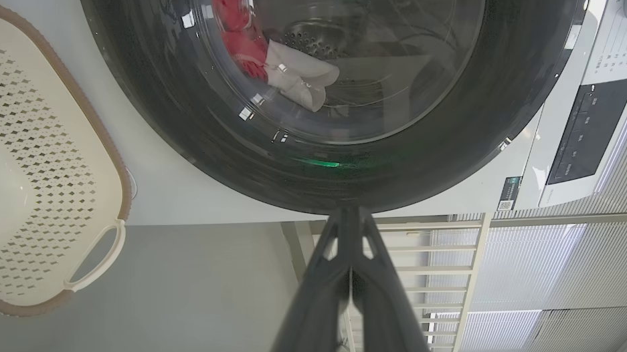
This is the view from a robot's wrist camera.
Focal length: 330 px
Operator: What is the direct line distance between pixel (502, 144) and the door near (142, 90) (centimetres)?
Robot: 41.9 centimetres.
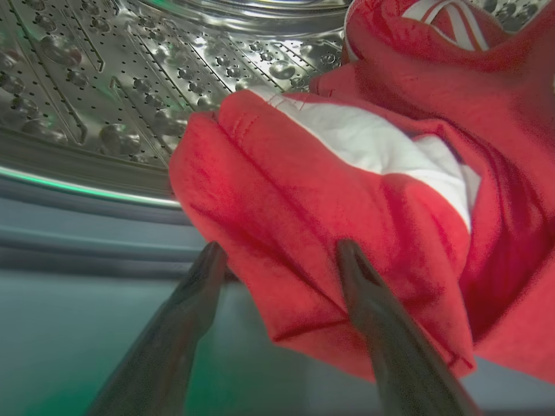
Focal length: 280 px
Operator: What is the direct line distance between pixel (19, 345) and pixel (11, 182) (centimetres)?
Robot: 6.2 centimetres.
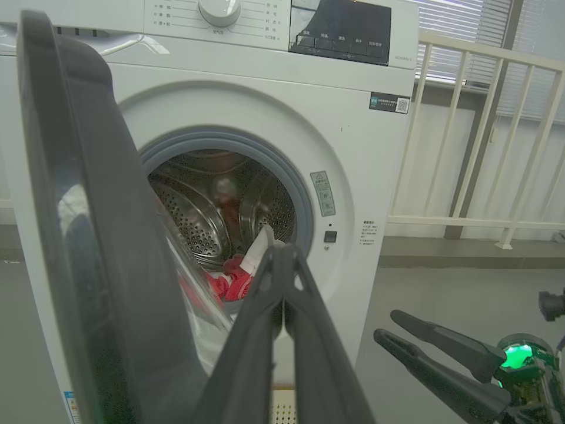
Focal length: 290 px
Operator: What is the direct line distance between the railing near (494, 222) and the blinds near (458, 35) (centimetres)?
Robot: 97.6 centimetres.
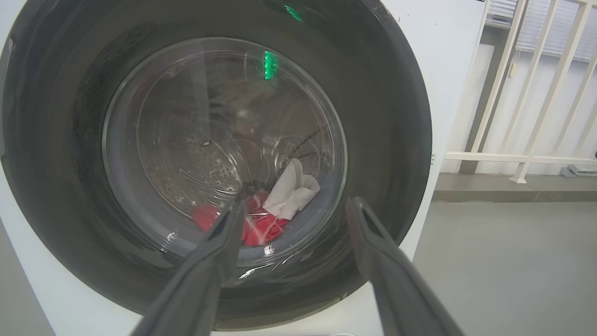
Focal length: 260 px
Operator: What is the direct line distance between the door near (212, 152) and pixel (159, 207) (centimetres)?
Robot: 12.1 centimetres.
